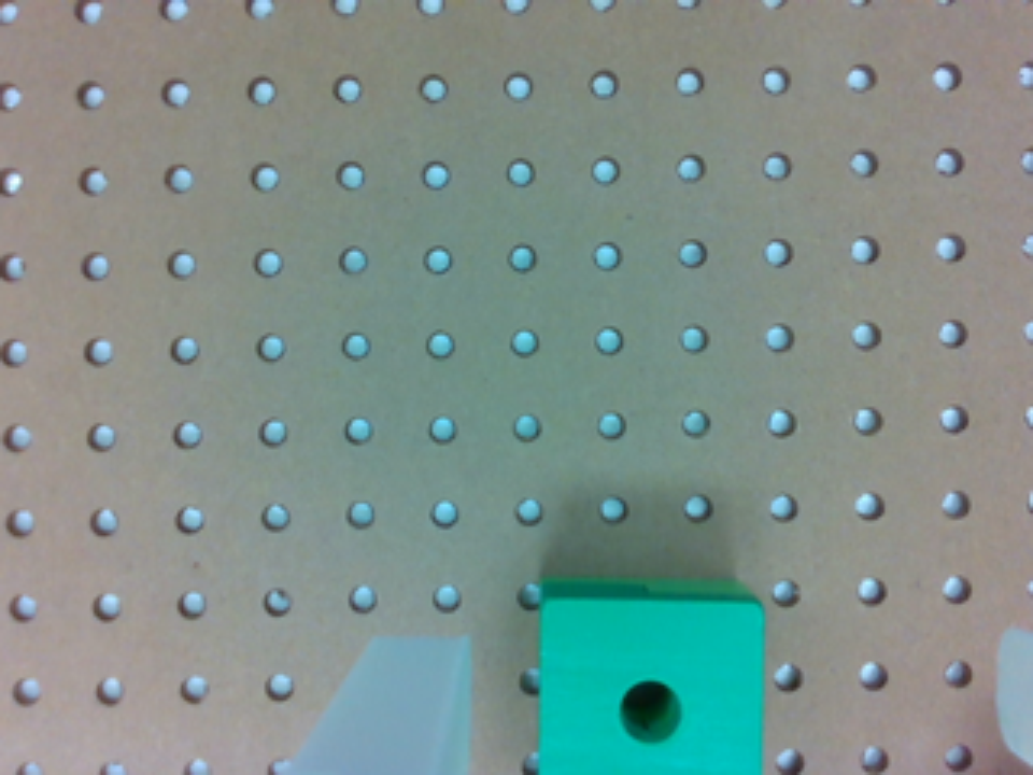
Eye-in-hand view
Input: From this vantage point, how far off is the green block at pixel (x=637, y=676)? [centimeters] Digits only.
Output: 27.0
